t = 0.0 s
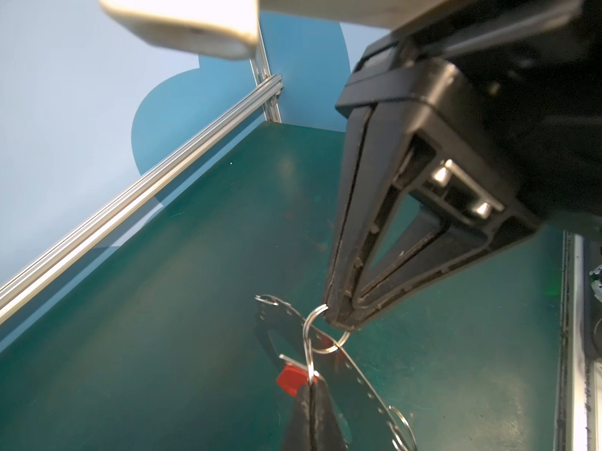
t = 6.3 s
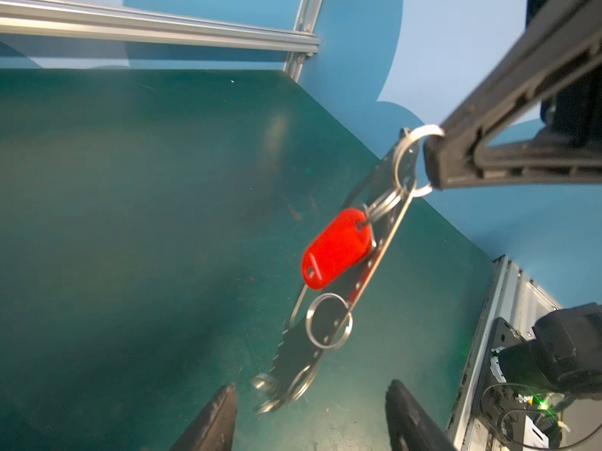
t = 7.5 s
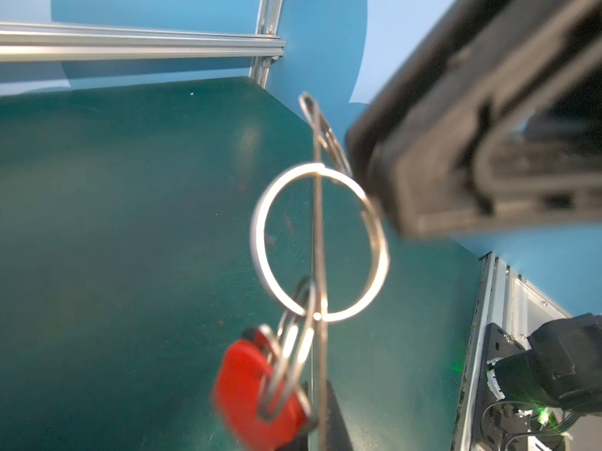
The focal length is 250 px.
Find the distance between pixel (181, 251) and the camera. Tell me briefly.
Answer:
Depth: 12.2 in.
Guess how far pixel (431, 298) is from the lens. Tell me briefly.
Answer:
Approximately 16.1 in.
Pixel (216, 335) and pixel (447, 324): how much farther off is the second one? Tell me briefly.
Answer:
5.0 in.
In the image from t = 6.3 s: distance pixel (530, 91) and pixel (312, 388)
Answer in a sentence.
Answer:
My estimate is 10.8 in.
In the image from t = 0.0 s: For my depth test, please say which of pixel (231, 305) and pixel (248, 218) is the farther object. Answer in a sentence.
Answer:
Pixel (248, 218), it's more distant.
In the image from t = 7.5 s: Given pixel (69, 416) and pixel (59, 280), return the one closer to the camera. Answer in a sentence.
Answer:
Pixel (69, 416) is nearer the lens.
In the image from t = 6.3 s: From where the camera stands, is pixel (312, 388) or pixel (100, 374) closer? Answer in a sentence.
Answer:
Pixel (100, 374) sits closer.
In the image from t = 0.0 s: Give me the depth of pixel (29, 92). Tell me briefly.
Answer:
Somewhere near 15.2 in.
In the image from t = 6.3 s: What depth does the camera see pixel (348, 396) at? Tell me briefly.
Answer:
10.4 in from the camera.
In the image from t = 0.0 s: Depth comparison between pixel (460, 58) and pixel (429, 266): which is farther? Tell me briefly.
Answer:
Farther: pixel (429, 266)
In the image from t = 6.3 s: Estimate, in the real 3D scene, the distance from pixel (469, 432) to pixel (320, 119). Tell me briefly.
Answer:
23.8 in or so.
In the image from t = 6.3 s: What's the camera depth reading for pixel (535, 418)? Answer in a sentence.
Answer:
I'd estimate 12.5 in.
